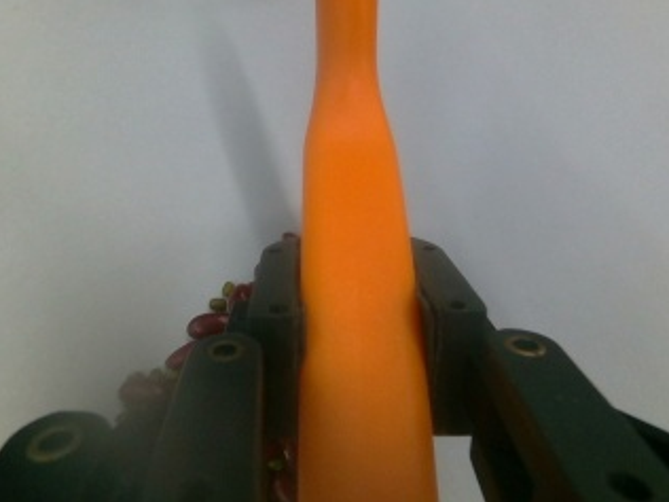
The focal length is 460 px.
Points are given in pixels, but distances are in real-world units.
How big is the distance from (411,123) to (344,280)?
133mm

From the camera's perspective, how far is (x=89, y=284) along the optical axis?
149 millimetres

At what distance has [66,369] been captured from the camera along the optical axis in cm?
13.6

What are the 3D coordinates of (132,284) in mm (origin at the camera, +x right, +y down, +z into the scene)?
(-68, 11, 151)

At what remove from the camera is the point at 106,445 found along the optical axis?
0.188ft

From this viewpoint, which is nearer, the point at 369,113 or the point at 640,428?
the point at 640,428

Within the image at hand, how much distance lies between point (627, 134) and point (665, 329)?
0.092 m

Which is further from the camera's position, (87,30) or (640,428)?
(87,30)

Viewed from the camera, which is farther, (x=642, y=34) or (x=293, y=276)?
(x=642, y=34)

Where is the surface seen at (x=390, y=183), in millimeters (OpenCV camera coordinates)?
(12, -14, 97)

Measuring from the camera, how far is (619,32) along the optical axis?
0.810ft

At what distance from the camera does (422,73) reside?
0.216 m

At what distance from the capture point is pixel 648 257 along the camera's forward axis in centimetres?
18.2

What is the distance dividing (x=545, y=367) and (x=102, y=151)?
0.559 ft

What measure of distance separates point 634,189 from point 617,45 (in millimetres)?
93

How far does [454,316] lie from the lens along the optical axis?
0.077 meters

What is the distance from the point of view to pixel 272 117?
0.192 m

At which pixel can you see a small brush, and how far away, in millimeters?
[352,259], 88 millimeters
